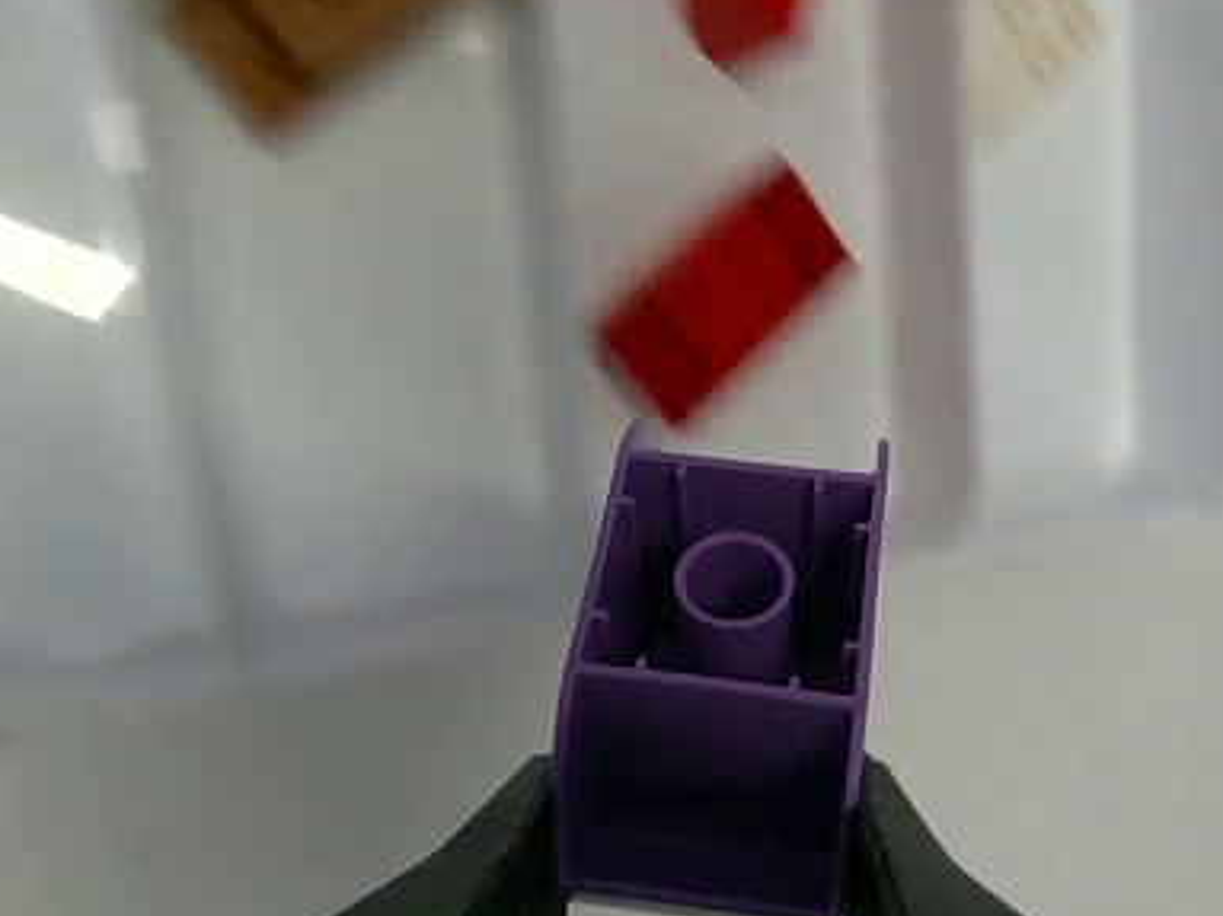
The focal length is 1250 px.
Before I do anything, I need to know how wide the red lego at pixel column 767, row 253 is. In centimeters, please. No need to be exact. Digits only. Answer: 3
Based on this photo, what's the distance between the purple lego at pixel column 745, row 758 and the red lego at pixel column 767, row 253 in centimeters? No need to be exact. Digits only. Answer: 19
Which is nearer to the camera, would you say: the purple lego at pixel column 745, row 758 or the red lego at pixel column 767, row 253? Answer: purple lego
